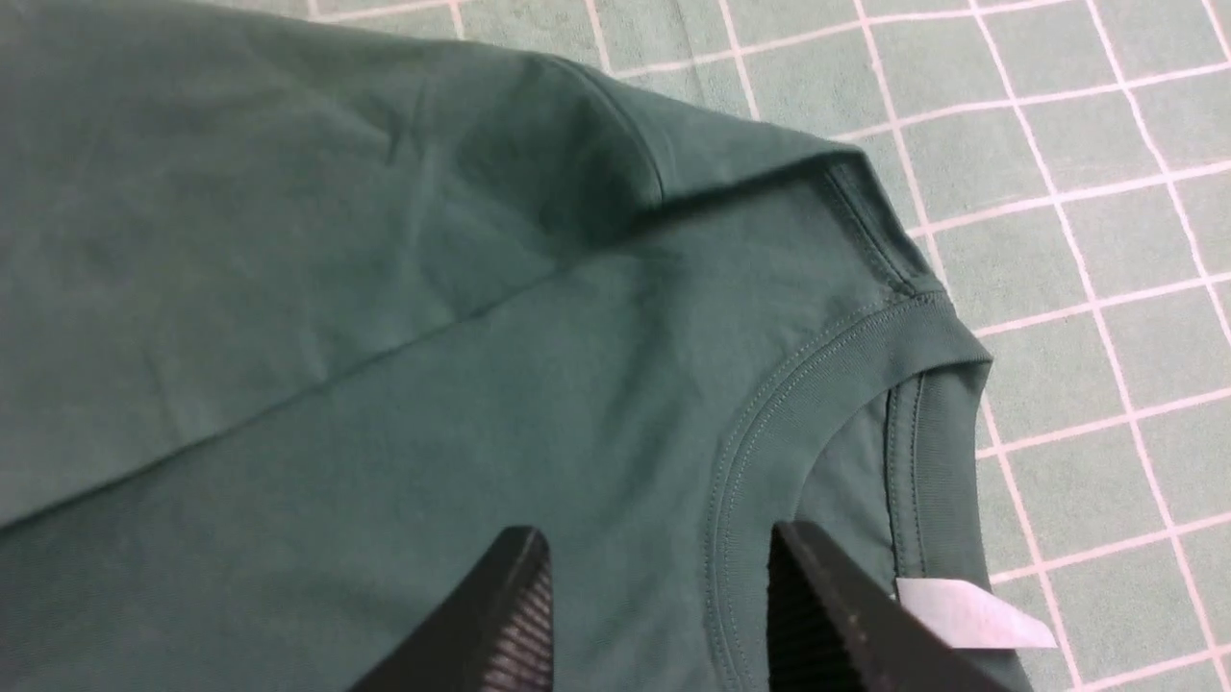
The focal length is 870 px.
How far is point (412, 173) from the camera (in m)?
0.295
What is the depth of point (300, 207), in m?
0.289
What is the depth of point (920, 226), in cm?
30.7
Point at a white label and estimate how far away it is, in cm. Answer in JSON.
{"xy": [961, 610], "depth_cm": 27.2}
